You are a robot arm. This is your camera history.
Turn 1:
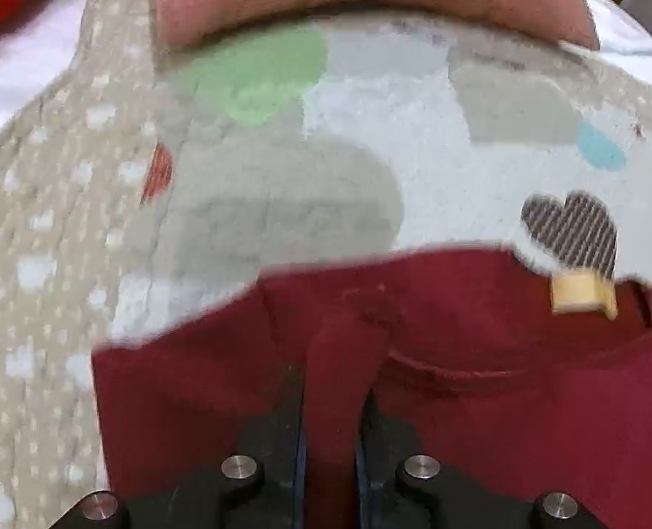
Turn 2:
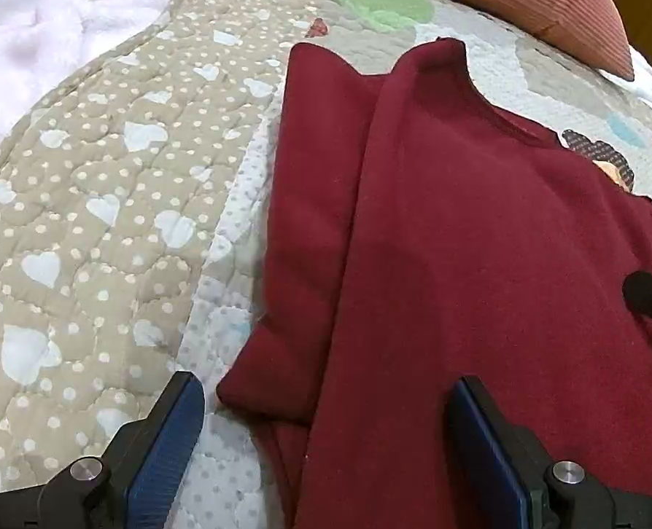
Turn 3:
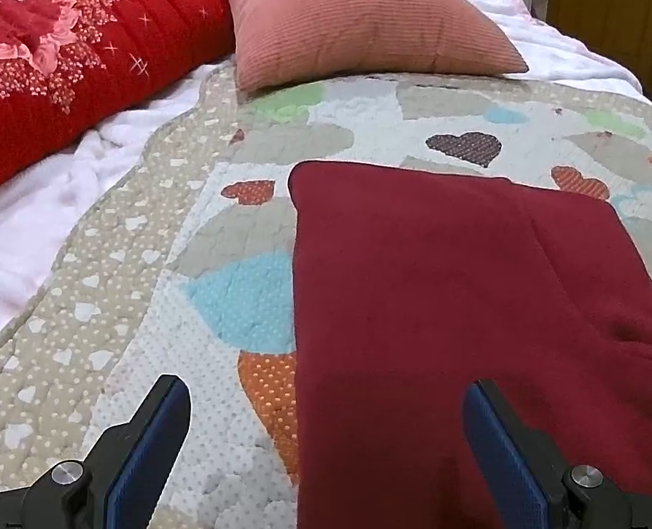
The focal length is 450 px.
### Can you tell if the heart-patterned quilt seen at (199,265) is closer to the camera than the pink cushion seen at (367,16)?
yes

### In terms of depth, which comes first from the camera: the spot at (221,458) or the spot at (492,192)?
the spot at (221,458)

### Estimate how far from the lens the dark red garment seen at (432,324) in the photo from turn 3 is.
around 17.6 centimetres

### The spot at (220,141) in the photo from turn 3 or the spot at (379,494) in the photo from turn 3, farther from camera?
the spot at (220,141) in the photo from turn 3

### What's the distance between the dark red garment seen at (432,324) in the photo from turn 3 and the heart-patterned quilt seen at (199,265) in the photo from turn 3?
around 17.4 centimetres

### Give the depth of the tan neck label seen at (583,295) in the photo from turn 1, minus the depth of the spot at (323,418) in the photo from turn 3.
4.1 centimetres

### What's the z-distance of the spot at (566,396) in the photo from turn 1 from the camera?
around 14.8 centimetres

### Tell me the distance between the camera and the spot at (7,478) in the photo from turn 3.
around 16.5 centimetres

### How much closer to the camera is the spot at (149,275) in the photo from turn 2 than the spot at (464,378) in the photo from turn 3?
2.9 centimetres

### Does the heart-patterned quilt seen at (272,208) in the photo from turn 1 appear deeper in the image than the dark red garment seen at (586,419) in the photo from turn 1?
yes

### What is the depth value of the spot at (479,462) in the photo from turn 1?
around 13.2 centimetres

